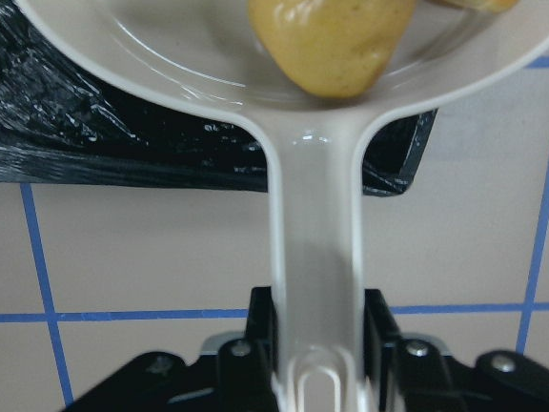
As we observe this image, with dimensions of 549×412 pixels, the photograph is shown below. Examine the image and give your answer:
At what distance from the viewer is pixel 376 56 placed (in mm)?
167

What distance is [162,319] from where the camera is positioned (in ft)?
1.432

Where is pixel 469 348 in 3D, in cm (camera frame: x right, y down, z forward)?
(19.9, 14.5, 44.8)

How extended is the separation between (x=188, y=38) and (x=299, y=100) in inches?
2.08

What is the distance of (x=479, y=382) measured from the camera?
10.3cm

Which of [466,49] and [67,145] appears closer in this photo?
[466,49]

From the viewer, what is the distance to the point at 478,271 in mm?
423

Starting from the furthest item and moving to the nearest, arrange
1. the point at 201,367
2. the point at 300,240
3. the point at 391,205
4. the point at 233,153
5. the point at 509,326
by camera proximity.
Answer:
the point at 509,326 → the point at 391,205 → the point at 233,153 → the point at 300,240 → the point at 201,367

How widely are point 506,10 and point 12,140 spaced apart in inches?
12.21

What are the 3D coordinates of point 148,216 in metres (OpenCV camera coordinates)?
(-0.114, 0.009, 0.405)

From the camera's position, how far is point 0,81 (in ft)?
1.009

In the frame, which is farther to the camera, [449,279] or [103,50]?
[449,279]

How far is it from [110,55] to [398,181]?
0.224m

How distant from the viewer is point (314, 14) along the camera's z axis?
0.157 m

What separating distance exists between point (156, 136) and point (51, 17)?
6.72 inches

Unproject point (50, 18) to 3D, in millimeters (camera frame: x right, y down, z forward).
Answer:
(-72, -60, 145)

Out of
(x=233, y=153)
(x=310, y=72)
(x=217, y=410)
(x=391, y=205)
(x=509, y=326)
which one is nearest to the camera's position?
(x=217, y=410)

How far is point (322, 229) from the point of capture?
0.144 meters

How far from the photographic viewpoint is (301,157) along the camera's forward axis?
0.474ft

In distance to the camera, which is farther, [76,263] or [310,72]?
[76,263]

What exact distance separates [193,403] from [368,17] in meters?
0.135

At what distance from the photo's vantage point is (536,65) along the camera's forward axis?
36.8 cm

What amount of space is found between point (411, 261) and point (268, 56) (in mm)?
291
